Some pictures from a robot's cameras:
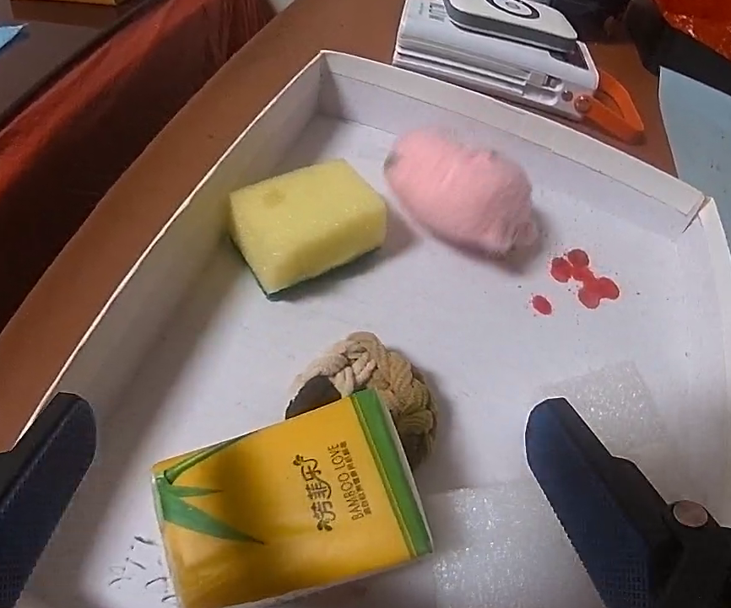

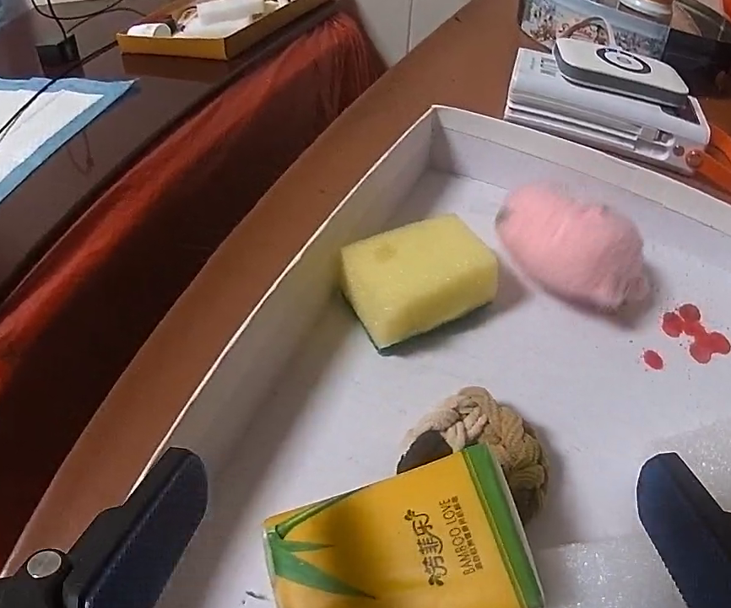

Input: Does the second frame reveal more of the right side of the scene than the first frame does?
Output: no
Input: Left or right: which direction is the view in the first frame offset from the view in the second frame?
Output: right
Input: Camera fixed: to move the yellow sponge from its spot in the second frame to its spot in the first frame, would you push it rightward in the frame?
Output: no
